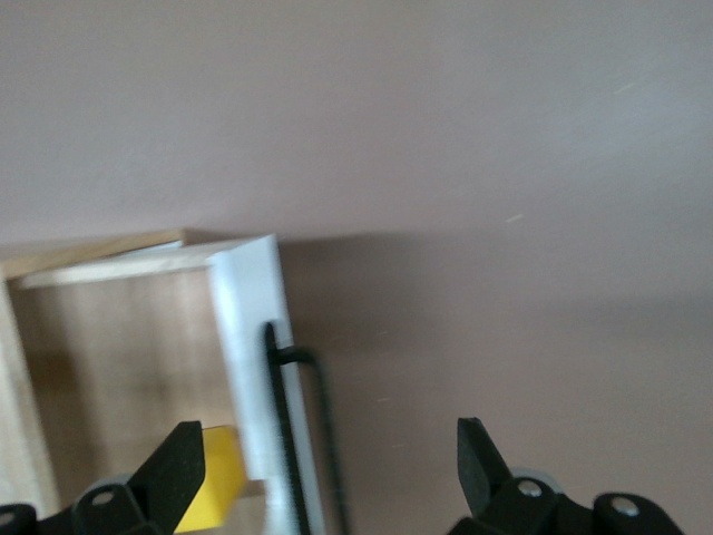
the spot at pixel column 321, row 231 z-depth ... 42.1 cm
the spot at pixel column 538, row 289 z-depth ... 39.5 cm
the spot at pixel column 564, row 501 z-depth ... 10.3 cm
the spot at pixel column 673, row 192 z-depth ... 36.0 cm
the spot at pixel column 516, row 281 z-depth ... 39.8 cm
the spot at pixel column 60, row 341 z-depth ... 32.1 cm
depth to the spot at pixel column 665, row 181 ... 36.0 cm
